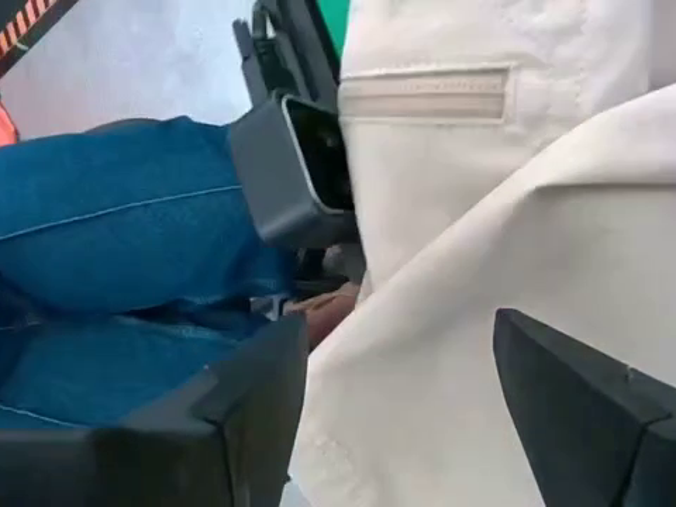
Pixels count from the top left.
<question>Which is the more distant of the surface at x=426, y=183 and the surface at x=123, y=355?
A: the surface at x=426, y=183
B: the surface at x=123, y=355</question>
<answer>B: the surface at x=123, y=355</answer>
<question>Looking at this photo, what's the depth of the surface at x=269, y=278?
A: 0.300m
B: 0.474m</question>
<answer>B: 0.474m</answer>
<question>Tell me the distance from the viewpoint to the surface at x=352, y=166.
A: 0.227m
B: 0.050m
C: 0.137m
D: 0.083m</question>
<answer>C: 0.137m</answer>
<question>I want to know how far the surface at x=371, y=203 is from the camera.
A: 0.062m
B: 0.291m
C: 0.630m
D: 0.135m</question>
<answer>D: 0.135m</answer>
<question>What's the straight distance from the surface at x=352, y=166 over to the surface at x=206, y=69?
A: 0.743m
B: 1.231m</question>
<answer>B: 1.231m</answer>
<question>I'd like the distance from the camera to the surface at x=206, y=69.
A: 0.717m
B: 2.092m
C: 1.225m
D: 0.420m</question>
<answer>C: 1.225m</answer>
